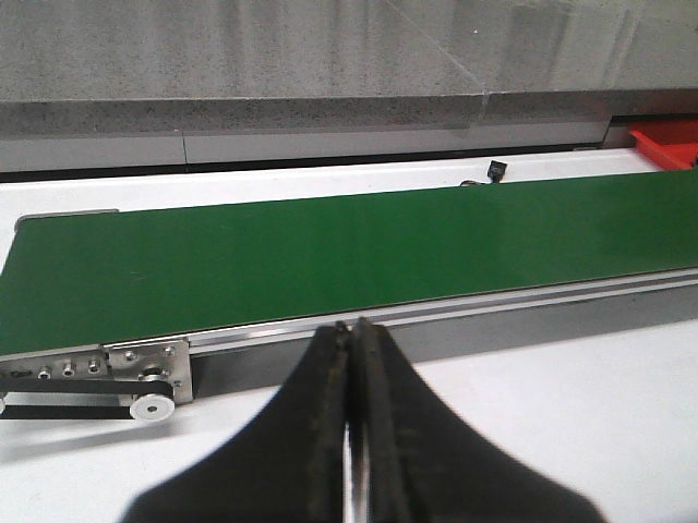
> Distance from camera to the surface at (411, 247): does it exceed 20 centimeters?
yes
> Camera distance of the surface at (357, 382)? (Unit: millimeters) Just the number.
104
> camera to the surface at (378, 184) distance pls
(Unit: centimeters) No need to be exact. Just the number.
67
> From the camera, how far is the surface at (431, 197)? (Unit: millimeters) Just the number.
518
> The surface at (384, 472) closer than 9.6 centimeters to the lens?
yes
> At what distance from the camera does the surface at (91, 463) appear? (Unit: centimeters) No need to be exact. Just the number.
36
